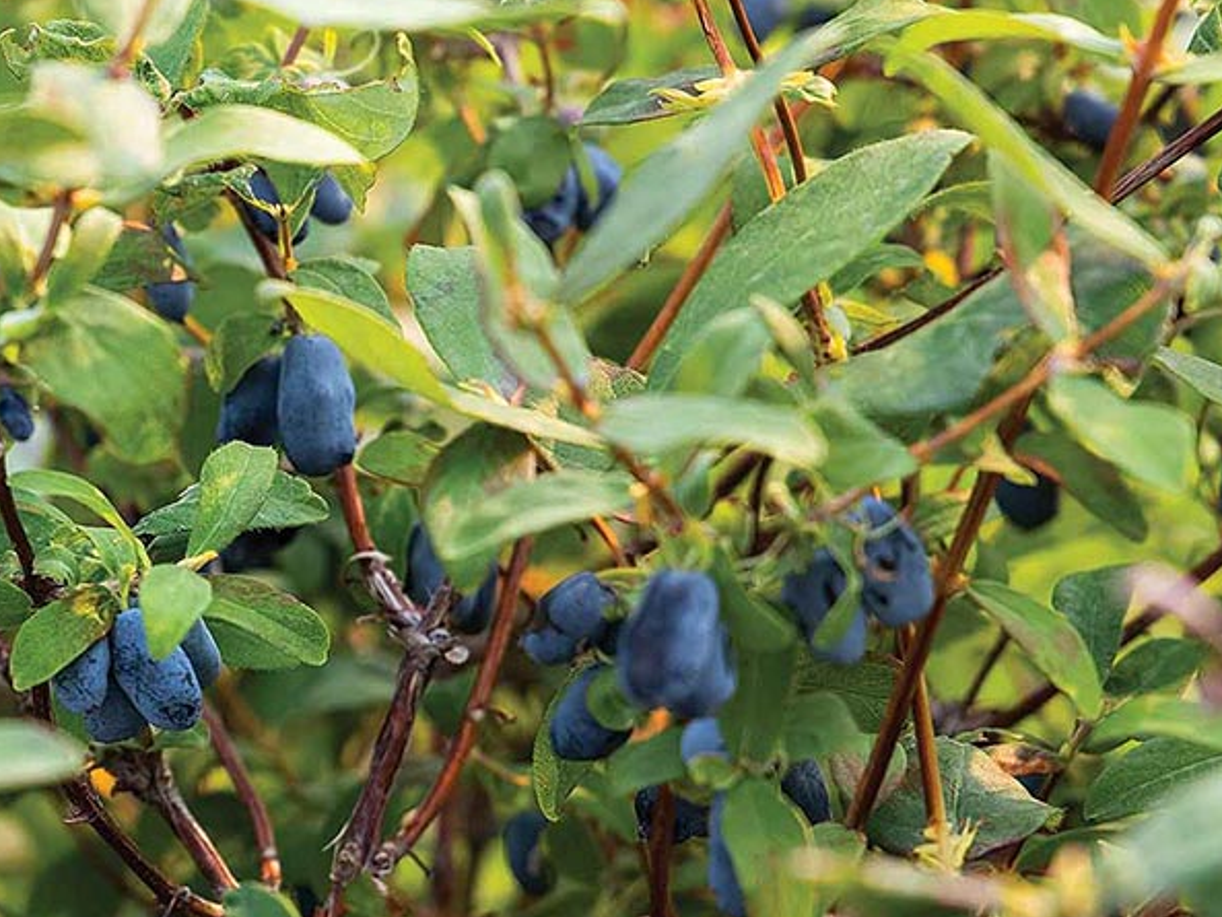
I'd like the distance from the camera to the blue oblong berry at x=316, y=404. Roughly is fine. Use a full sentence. Measured from the camera, the blue oblong berry at x=316, y=404 is 423 millimeters away.
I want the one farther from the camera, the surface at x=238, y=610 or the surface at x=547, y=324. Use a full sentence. In terms of distance to the camera, between the surface at x=238, y=610 and the surface at x=547, y=324 the larger belongs to the surface at x=238, y=610.
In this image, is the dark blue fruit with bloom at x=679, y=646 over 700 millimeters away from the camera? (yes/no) No.
